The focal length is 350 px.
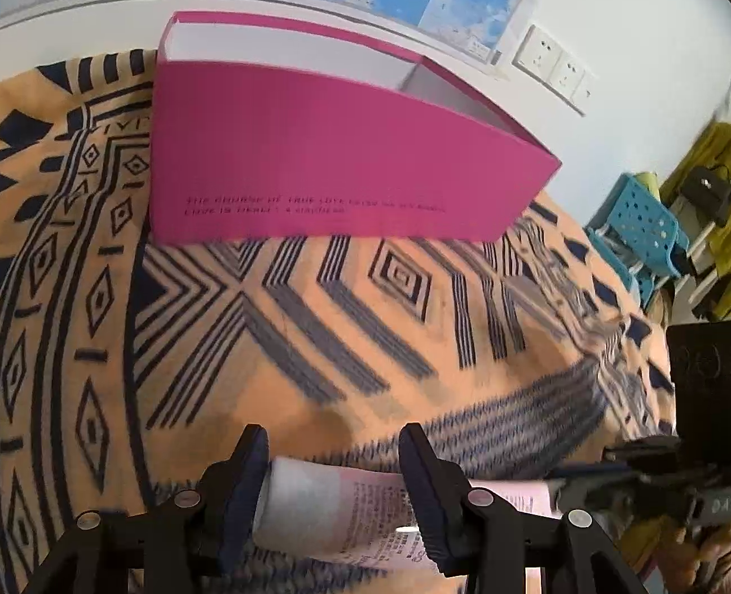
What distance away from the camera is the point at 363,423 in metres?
0.147

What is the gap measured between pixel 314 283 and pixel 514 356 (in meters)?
0.140

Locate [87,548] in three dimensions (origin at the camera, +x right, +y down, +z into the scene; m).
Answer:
(-0.058, 0.050, 0.040)

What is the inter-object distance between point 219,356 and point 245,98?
11.6cm

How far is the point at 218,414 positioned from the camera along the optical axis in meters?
0.124

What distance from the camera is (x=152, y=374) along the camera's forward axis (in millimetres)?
123

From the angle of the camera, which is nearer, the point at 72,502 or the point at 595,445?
the point at 72,502

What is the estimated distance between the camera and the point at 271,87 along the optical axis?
0.128m

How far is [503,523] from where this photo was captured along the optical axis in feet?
0.202

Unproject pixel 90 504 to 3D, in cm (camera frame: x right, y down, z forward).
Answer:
(-9.8, 7.1, 7.8)

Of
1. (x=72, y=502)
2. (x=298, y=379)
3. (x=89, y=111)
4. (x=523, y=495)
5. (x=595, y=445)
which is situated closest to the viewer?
(x=72, y=502)

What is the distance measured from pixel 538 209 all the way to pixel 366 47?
327 millimetres

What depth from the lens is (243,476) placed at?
0.080 metres

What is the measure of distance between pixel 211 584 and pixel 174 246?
6.58 inches

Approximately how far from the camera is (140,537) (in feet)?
0.164

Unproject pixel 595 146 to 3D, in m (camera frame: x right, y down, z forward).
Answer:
(0.538, -0.368, 0.625)

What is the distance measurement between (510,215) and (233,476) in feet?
0.964

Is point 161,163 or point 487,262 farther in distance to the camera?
point 487,262

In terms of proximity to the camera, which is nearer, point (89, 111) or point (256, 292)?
point (256, 292)

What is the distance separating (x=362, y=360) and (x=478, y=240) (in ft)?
0.621

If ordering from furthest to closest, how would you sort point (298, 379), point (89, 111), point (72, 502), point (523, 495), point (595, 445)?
1. point (89, 111)
2. point (595, 445)
3. point (298, 379)
4. point (523, 495)
5. point (72, 502)

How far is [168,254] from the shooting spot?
0.167m

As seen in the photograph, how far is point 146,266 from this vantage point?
15.6cm
